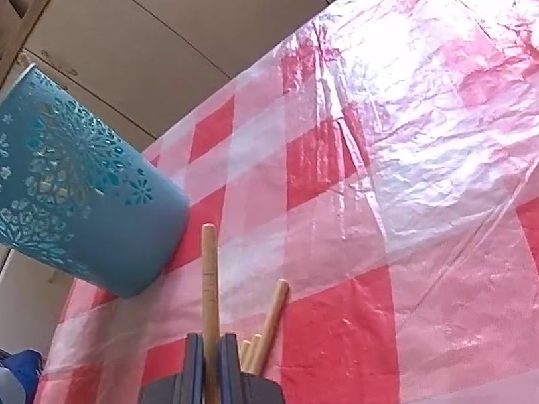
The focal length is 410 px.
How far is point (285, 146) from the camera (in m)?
0.250
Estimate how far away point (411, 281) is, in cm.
13.8
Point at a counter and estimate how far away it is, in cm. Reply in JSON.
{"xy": [23, 38], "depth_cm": 106.0}
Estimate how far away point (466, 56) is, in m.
0.158
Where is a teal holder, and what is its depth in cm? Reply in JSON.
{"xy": [70, 196], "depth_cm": 24.4}
